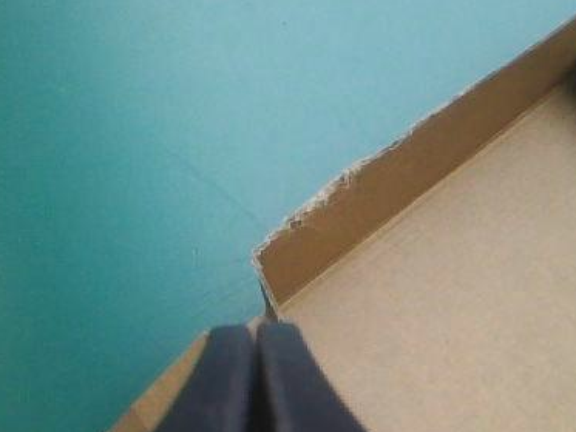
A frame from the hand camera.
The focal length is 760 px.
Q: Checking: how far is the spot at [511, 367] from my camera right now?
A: 36.5 cm.
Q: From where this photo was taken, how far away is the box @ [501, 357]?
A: 36.7 cm.
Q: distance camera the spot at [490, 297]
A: 37.6 cm.
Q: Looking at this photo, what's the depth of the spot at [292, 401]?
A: 9.2 cm.
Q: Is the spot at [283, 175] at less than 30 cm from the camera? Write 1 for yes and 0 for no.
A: 0
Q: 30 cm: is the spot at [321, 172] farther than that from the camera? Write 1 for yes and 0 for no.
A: 1
